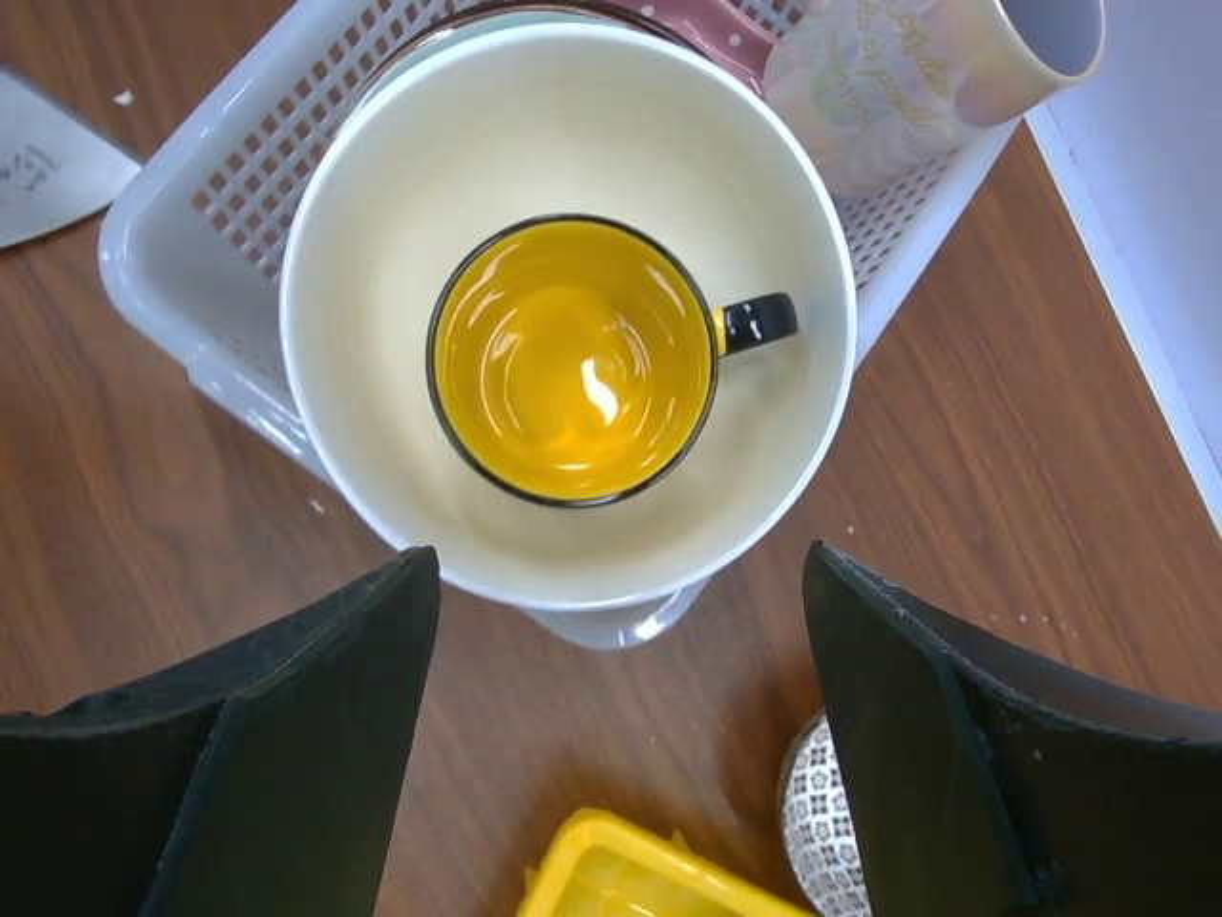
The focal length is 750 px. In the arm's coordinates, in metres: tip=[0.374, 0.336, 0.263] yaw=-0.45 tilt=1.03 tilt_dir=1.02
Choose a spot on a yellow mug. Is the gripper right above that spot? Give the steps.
Yellow mug: at (579, 342)
Spot straight below the gripper: (566, 568)
Error right in the image ≈ 0.003 m
Error up in the image ≈ 0.079 m
Image right, in the arm's axes = (cos(yaw), sin(yaw)) = (cos(-0.45), sin(-0.45)) = (0.900, -0.435)
Image up, in the arm's axes = (-sin(yaw), cos(yaw)) = (0.435, 0.900)
Move = error right × image right + error up × image up = 0.003 × (0.900, -0.435) + 0.079 × (0.435, 0.900) = (0.037, 0.070) m
Target = tip + move = (0.374, 0.336) + (0.037, 0.070) = (0.411, 0.406) m
Length of the move = √(0.037² + 0.070²) = 0.079 m
Lined up (within 0.02 m)? 0.079 ≥ 0.02, so no
